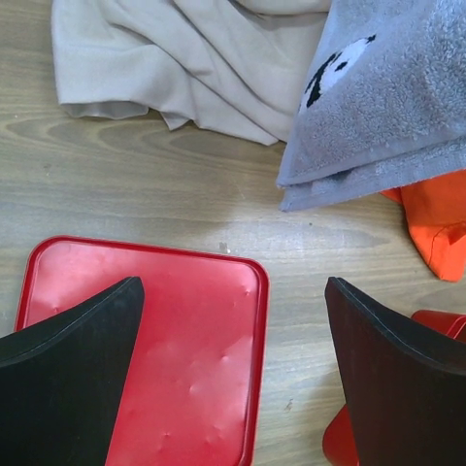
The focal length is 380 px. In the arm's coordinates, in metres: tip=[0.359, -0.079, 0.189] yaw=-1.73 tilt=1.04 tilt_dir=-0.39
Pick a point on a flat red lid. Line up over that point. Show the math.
Flat red lid: pixel (160, 340)
Where the gripper would land: (166, 285)
Error right in the picture ≈ -0.003 m
Error up in the picture ≈ -0.043 m
Picture right, in the arm's axes = (cos(yaw), sin(yaw)) = (cos(-1.73), sin(-1.73)) = (-0.159, -0.987)
Picture up, in the arm's axes = (-sin(yaw), cos(yaw)) = (0.987, -0.159)
Move = error right × picture right + error up × picture up = -0.003 × (-0.159, -0.987) + (-0.043) × (0.987, -0.159) = (-0.042, 0.010) m
Target = tip + move = (0.359, -0.079) + (-0.042, 0.010) = (0.317, -0.069) m
Distance to move = √((-0.042)² + 0.010²) = 0.043 m
Lined up before moving (within 0.02 m)? 0.043 ≥ 0.02, so no
